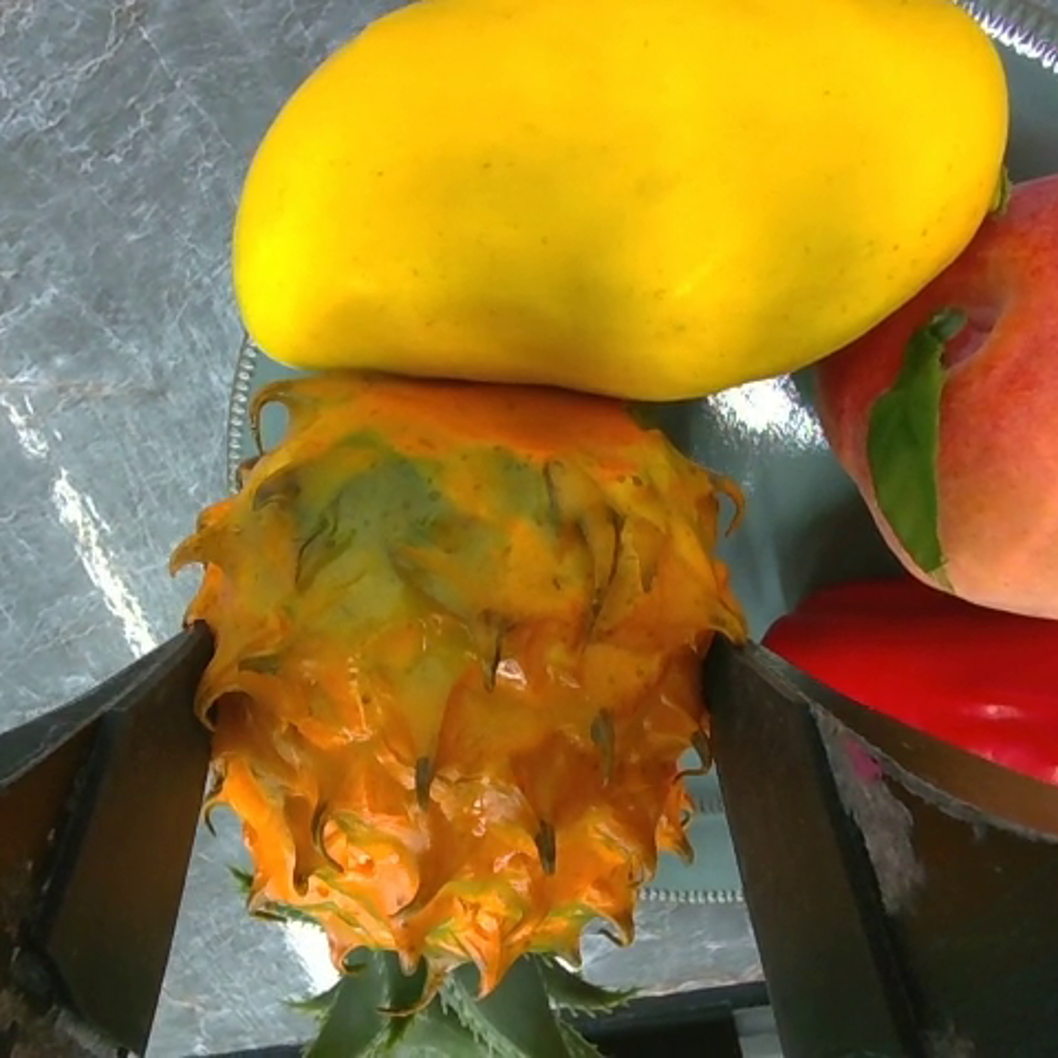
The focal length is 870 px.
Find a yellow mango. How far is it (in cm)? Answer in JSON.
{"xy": [624, 186], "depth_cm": 11.4}
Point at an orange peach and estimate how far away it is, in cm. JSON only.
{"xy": [1030, 400], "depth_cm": 11.8}
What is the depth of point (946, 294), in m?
0.132
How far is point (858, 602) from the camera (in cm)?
17.9
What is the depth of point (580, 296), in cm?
12.1
